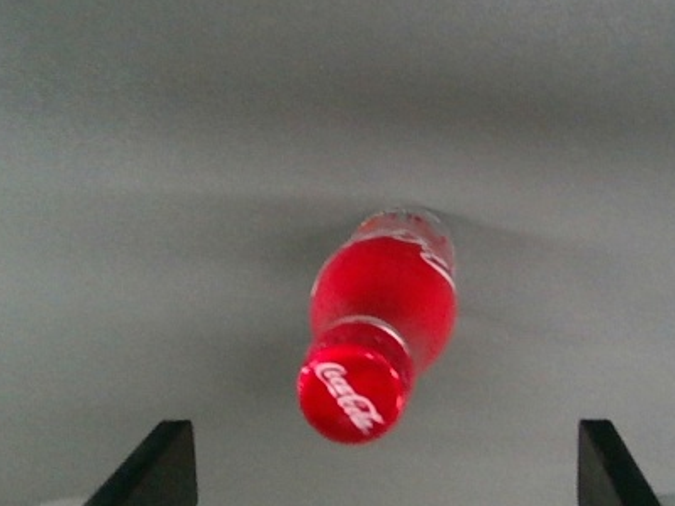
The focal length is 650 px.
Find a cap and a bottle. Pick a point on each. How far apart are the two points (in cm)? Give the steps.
Cap: at (356, 378), depth ≈ 15.5 cm
Bottle: at (383, 294), depth ≈ 20.5 cm
Difference across the image ≈ 1.4 cm
Depth difference = 20.5 − 15.5 = 5.0 cm
Total distance = √(difference across the image² + depth difference²) = √(1.4² + 5.0²) = 5.2 cm
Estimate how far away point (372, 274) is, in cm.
21.3
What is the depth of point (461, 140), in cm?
32.7
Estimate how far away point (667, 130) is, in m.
0.323
